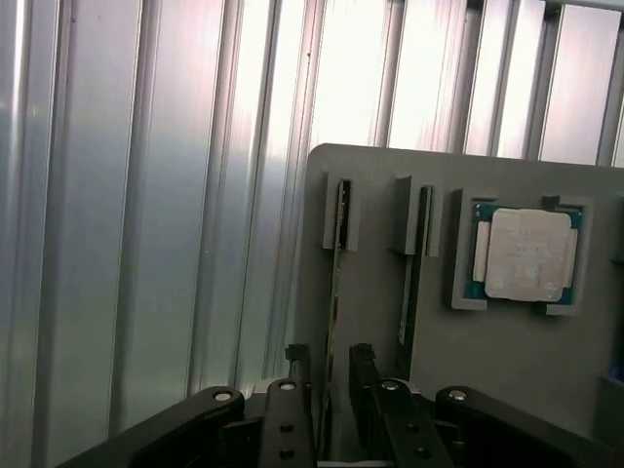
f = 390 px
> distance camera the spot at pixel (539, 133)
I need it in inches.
7.7in
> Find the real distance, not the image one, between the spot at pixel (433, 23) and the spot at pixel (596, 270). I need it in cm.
15.1cm
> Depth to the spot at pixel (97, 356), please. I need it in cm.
19.8cm
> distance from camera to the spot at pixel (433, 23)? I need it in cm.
19.2cm
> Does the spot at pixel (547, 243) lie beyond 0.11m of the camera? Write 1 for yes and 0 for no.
1
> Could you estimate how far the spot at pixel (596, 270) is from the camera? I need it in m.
0.195m
